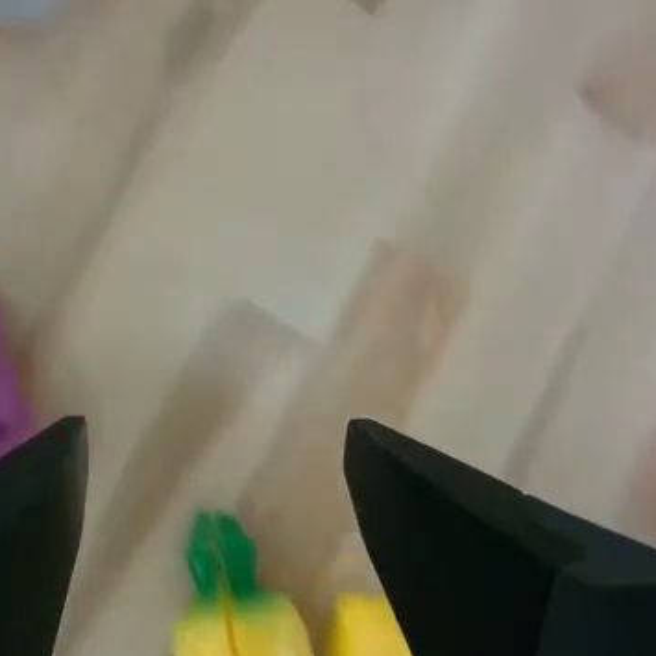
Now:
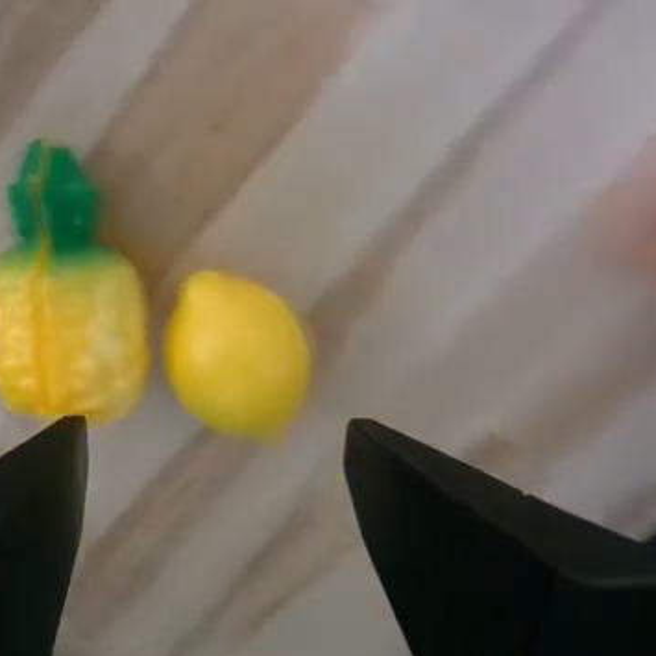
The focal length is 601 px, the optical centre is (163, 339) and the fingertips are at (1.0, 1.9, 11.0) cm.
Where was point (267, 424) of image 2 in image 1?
out of view
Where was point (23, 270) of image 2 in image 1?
[215, 623]
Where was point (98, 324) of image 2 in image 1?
out of view
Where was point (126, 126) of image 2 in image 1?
[260, 486]
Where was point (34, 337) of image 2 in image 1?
out of view
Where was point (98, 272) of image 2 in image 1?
[275, 614]
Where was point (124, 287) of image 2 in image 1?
[294, 622]
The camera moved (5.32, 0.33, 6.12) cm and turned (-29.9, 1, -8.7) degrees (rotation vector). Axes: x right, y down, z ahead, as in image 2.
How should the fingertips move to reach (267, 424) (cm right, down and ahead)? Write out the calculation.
Same point in image 1: out of view, so can't triangulate
Estimated depth ~ 20.3 cm
Right of the camera = (x - centre x) * depth / focal length = (267 - 163) * 20.3 / 601 = 3.5 cm
Down from the camera = (y - centre y) * depth / focal length = (424 - 339) * 20.3 / 601 = 2.9 cm
From the fingertips = (right, down, depth) - fingertips = (3.5, 2.9, 20.3) - (1.0, 1.9, 11.0) = (2.5, 1.0, 9.3) cm
Between the fingers? no
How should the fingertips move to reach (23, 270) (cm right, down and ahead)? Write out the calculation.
Same point in image 1: (215, 623)
Lens distortion: small
Without the rotation = (215, 623) rotated by (29.9, -1, 8.7) degrees = (183, 295)
Parallax in x = 183 - 23 = 160 px
Pixels from centre = 183 - 163 = 20 px
Depth = (focal length * move right - pixels from centre * move ahead) / parallax = (601 * 5.32 - 20 * 6.12) / 160 = (3197.32 - 122.4) / 160 = 3074.92 / 160 = 19.2 cm
Right of the camera = (x - centre x) * depth / focal length = (23 - 163) * 19.2 / 601 = -4.5 cm
Down from the camera = (y - centre y) * depth / focal length = (270 - 339) * 19.2 / 601 = -2.2 cm
From the fingertips = (right, down, depth) - fingertips = (-4.5, -2.2, 19.2) - (1.0, 1.9, 11.0) = (-5.5, -4.1, 8.2) cm
Between the fingers? no
